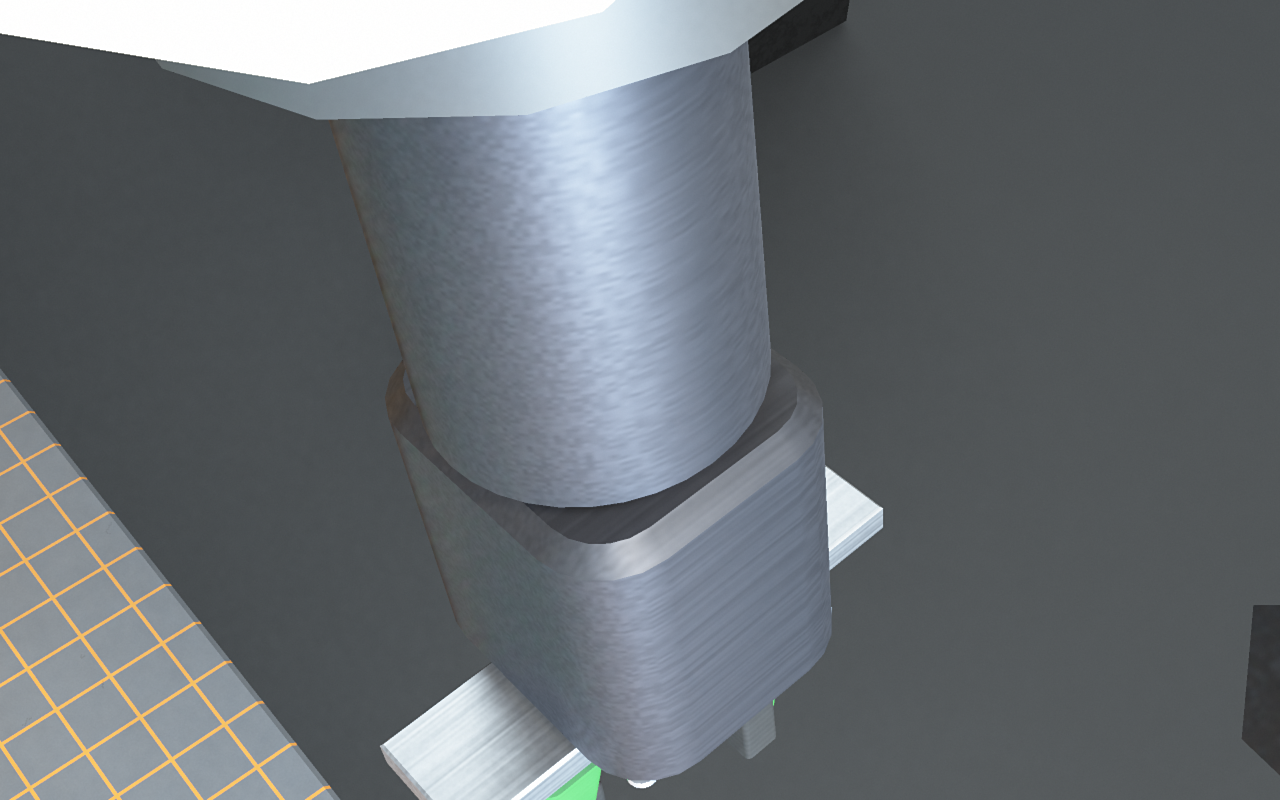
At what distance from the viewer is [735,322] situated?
19.3 cm

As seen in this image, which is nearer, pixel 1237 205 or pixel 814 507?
pixel 814 507

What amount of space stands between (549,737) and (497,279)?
96 millimetres

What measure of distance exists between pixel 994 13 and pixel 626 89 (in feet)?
7.306

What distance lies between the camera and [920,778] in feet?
5.086

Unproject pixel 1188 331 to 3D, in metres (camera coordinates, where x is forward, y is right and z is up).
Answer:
(1.916, 0.637, 0.080)

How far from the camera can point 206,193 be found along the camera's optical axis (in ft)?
6.572

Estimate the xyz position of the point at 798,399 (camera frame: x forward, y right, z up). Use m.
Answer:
(0.214, 0.021, 0.000)

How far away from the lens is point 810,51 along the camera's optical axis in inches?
86.96

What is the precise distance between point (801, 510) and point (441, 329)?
60mm

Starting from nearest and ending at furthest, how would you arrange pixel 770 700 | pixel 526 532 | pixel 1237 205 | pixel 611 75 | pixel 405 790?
pixel 611 75
pixel 526 532
pixel 770 700
pixel 405 790
pixel 1237 205

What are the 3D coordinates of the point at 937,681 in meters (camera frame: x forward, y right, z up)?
(1.616, 0.291, -0.276)

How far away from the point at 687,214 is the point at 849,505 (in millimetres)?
106

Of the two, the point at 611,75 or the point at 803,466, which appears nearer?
the point at 611,75

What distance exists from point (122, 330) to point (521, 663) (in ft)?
5.654

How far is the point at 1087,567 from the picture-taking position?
170.5 cm

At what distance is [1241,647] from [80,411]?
4.063 feet

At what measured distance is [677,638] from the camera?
0.215 meters

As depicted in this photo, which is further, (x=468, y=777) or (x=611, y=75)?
(x=468, y=777)

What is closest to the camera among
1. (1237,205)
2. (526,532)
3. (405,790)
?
(526,532)

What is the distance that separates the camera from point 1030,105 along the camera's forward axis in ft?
7.071

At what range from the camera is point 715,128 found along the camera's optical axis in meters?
0.172

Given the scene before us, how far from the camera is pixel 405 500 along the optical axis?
5.674 feet
